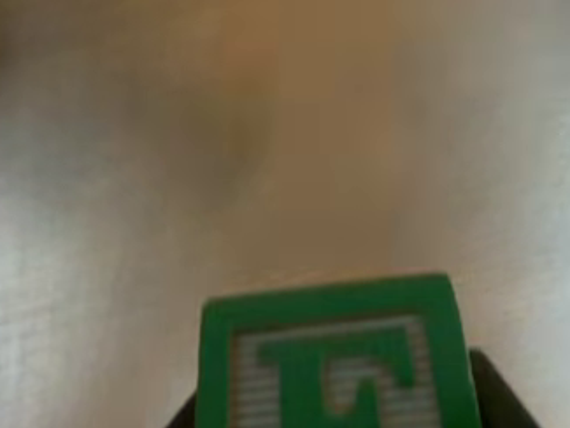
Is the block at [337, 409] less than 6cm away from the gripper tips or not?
yes

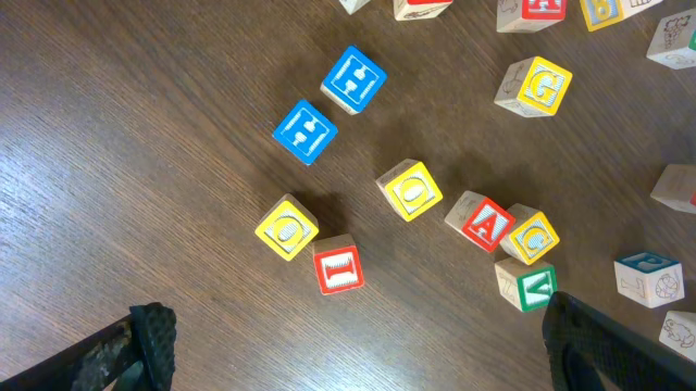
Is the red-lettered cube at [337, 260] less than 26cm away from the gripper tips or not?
yes

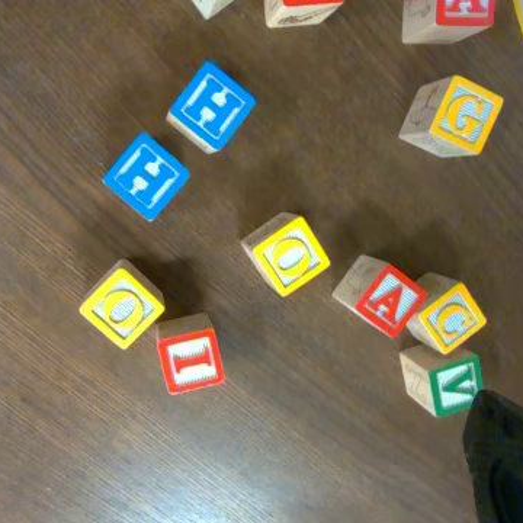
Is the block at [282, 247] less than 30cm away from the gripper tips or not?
yes

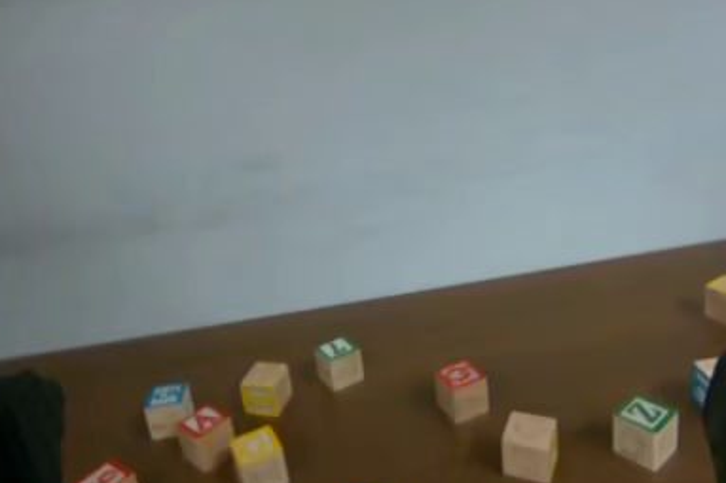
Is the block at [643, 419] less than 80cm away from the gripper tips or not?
yes

